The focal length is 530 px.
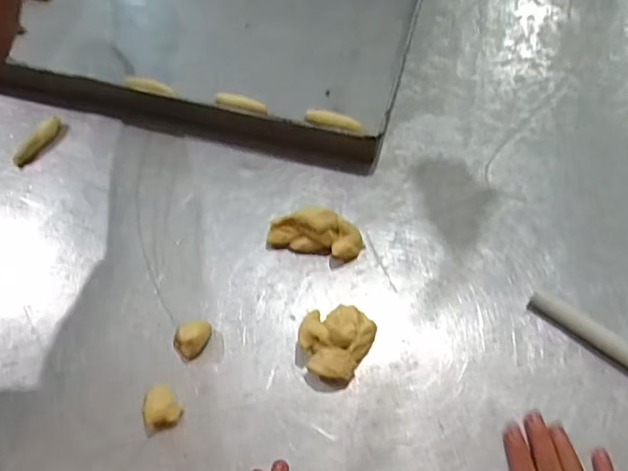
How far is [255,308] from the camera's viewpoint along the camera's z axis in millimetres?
536

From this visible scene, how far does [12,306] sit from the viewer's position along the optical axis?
53.9 centimetres

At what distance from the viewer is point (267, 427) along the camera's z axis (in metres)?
0.480

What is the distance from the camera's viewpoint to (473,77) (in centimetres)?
66.8

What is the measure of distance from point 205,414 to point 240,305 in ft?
0.359

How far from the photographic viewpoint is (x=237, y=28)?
2.399ft

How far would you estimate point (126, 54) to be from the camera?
2.308 feet

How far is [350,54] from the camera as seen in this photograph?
0.689 metres

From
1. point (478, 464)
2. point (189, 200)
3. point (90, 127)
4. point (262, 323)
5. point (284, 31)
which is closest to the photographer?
point (478, 464)

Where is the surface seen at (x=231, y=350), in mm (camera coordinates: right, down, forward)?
(-80, 112, 515)

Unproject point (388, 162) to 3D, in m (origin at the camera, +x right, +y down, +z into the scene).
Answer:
(0.087, -0.085, 0.616)

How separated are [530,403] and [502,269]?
135 millimetres

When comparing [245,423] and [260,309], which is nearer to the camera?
[245,423]

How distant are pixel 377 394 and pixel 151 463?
21.3 cm

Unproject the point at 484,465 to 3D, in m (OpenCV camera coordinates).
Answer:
(0.151, 0.203, 0.465)

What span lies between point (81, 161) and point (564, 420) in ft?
1.913

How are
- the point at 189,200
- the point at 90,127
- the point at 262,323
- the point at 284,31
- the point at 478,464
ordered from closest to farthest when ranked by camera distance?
1. the point at 478,464
2. the point at 262,323
3. the point at 189,200
4. the point at 90,127
5. the point at 284,31

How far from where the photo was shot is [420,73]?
671mm

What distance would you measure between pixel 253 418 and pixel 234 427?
0.019 m

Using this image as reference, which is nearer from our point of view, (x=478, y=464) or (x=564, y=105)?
(x=478, y=464)

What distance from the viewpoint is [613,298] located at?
53.2 cm

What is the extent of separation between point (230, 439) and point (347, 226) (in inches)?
9.22

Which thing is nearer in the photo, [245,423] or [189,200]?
[245,423]
